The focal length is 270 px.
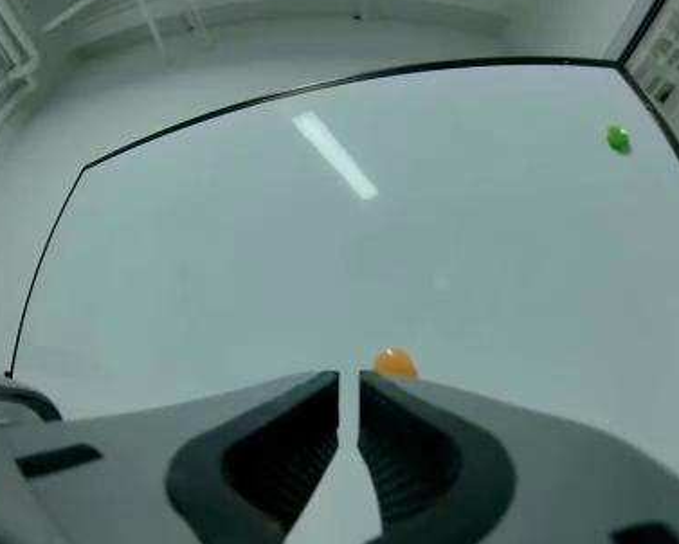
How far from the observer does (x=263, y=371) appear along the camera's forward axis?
23.9cm

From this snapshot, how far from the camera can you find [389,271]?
0.235 metres

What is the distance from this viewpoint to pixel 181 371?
263 millimetres

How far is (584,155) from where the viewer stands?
0.204 m

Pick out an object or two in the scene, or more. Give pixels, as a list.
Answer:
- green magnet [620,141]

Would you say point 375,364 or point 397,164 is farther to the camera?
point 397,164

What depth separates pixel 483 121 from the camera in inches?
9.91

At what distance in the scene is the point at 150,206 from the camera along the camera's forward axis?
375mm

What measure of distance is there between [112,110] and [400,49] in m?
1.950

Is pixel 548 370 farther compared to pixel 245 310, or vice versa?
pixel 245 310

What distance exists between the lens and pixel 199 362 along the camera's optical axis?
0.261 meters

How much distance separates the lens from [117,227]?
1.272 ft

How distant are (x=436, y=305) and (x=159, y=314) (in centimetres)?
30.6

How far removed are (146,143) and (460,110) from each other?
58.9cm

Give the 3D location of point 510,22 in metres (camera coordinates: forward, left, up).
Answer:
(1.200, -1.194, 1.691)

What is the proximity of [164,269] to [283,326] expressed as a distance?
192mm

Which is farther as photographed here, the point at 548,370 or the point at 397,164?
the point at 397,164

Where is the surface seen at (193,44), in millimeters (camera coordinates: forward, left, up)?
(1449, 1113, 1631)
